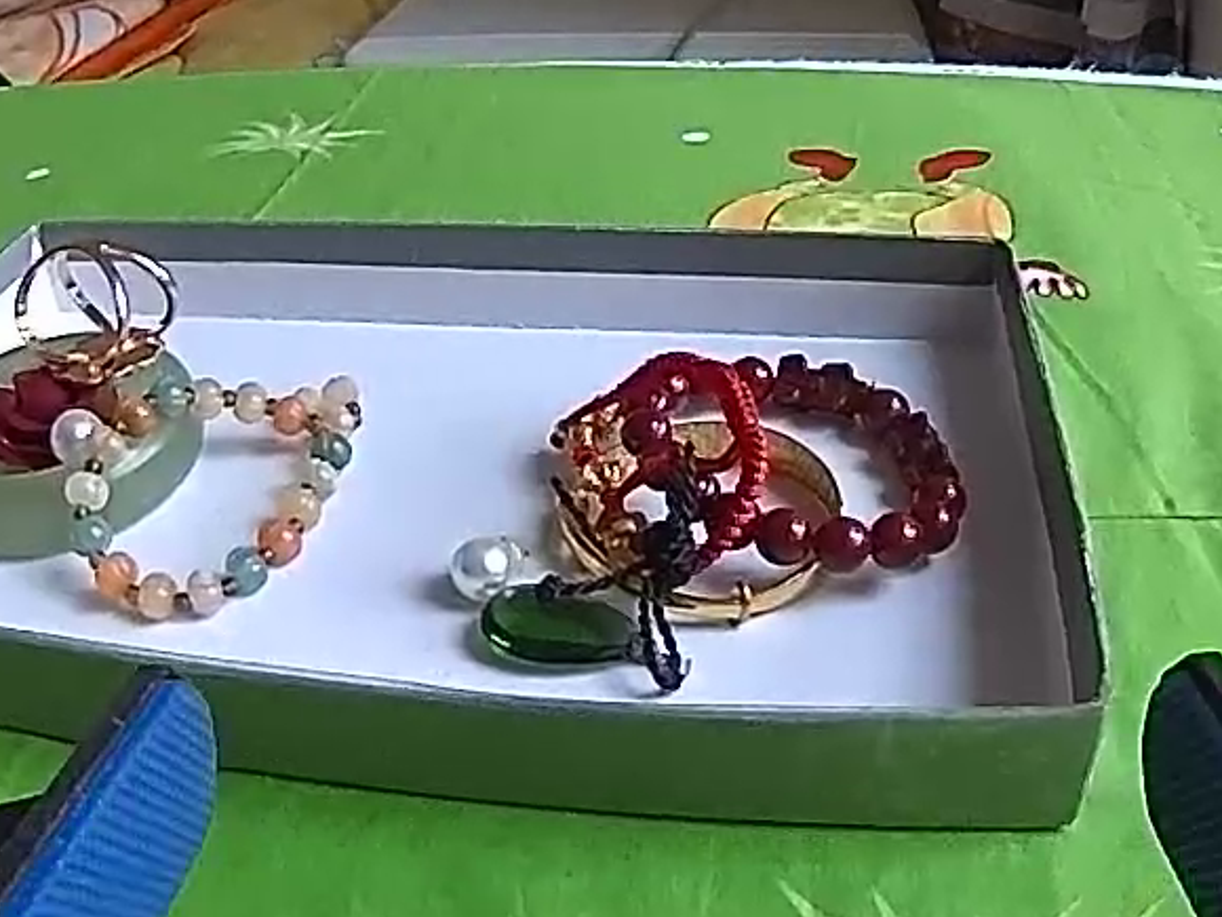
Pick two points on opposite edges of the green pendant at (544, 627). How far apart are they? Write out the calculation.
True span ~ 3.1 cm
Edges: (477, 627), (635, 627)
Span in pixels = 635 - 477 = 158 px
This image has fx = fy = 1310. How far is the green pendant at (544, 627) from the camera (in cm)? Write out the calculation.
Distance = focal length * true span / span in pixels = 1310 * 3.1 / 158 = 25.7 cm
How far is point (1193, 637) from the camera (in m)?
0.26
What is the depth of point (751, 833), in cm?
21.8
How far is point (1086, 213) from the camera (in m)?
0.43
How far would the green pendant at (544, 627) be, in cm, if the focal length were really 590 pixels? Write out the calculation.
Distance = focal length * true span / span in pixels = 590 * 3.1 / 158 = 11.6 cm
